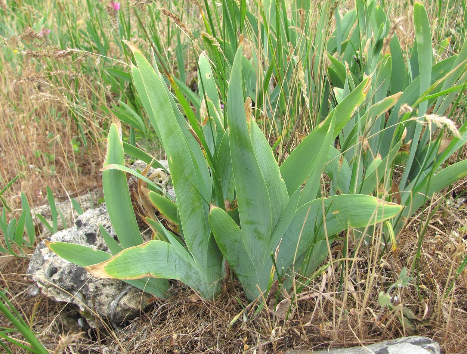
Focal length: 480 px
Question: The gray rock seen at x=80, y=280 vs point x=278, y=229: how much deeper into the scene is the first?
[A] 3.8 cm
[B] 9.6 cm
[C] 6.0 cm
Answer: B

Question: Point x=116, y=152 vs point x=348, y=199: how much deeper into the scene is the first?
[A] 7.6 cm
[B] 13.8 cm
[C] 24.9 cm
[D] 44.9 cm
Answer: A

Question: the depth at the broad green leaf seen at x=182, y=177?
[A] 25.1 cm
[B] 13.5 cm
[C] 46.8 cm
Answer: C

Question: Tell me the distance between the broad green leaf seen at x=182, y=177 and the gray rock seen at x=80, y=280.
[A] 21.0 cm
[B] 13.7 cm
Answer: A

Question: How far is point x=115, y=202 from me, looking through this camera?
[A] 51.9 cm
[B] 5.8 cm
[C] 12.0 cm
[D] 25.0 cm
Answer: A

